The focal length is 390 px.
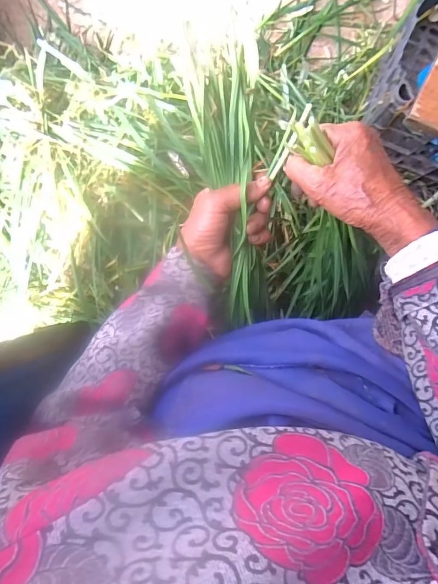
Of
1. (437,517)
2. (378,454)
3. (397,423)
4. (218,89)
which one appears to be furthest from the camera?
(218,89)

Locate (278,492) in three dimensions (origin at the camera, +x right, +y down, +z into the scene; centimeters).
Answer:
(2.9, 10.0, 19.4)

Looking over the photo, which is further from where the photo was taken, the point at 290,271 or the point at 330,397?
the point at 290,271

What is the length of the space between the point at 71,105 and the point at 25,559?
1.931 feet

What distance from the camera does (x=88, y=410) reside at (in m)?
0.336

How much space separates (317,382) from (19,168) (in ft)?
1.651

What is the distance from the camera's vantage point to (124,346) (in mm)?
361

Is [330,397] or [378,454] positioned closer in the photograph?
[378,454]

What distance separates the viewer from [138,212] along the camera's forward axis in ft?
1.828

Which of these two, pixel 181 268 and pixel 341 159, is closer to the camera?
pixel 341 159

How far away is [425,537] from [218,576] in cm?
10.0

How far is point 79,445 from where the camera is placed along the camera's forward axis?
0.270 metres

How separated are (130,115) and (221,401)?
439mm

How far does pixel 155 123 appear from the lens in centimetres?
58.5

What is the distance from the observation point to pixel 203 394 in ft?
1.114

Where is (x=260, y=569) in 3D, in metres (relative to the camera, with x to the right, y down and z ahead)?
(0.017, 0.113, 0.158)

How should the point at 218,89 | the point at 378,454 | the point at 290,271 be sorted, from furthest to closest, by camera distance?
the point at 290,271 → the point at 218,89 → the point at 378,454

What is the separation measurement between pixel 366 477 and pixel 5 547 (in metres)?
0.175

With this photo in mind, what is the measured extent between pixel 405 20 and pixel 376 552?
82.6 centimetres

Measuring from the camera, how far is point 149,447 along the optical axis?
7.78 inches

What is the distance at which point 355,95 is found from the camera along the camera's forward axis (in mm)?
779

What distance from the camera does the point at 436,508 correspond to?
0.642 ft

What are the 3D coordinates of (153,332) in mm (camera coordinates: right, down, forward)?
(-60, 38, 361)
